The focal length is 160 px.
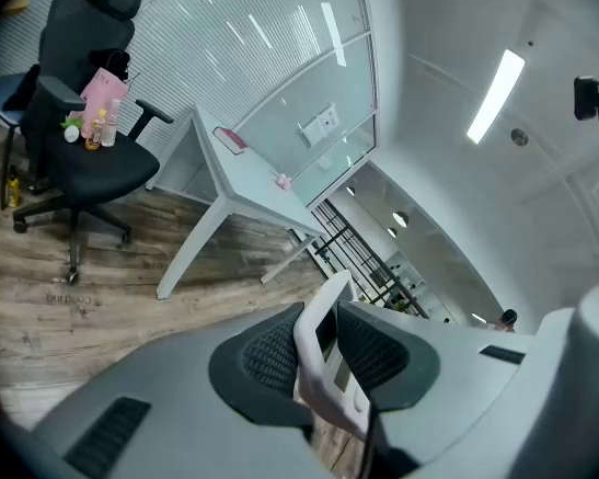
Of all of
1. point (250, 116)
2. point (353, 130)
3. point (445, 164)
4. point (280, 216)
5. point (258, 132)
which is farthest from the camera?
point (445, 164)

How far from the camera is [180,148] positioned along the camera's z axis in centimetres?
110.8

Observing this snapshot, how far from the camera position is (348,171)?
2.920 metres

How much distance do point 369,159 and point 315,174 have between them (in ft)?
4.203

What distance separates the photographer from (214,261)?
132.0 cm

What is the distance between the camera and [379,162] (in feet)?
9.224

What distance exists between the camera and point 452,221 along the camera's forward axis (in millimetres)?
2204

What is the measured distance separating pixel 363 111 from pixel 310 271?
269.8cm

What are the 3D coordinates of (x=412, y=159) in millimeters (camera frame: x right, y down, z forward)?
(2208, -1566, 2589)

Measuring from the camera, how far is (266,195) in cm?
78.7

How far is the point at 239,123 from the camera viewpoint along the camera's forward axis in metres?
1.214

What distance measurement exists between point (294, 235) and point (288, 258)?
2.063 meters

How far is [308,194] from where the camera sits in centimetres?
295.5

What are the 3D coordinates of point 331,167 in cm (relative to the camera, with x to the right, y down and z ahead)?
(52.9, -124.0, 262.9)

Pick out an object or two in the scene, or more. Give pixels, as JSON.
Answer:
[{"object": "calculator", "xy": [311, 352]}]

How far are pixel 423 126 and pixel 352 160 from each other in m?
1.692

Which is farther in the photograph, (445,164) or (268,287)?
(445,164)

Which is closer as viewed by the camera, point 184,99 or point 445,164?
point 184,99
